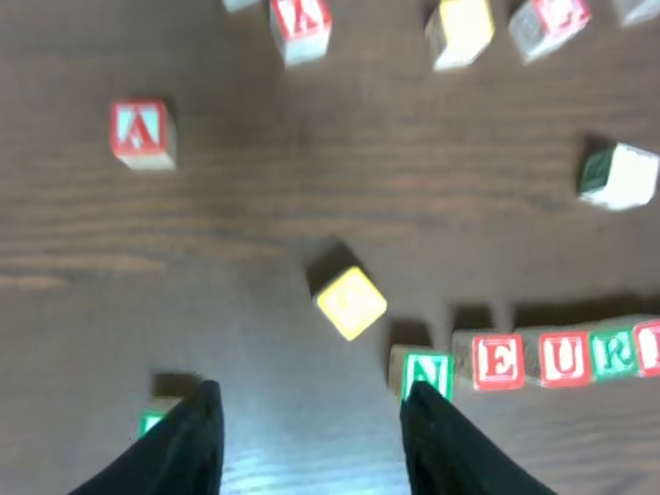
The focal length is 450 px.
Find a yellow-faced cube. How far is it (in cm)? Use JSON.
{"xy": [351, 301], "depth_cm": 25.5}
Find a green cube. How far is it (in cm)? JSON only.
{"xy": [613, 349], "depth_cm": 26.2}
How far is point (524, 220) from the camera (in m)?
0.299
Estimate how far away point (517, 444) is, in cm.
28.5
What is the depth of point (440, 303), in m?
0.289
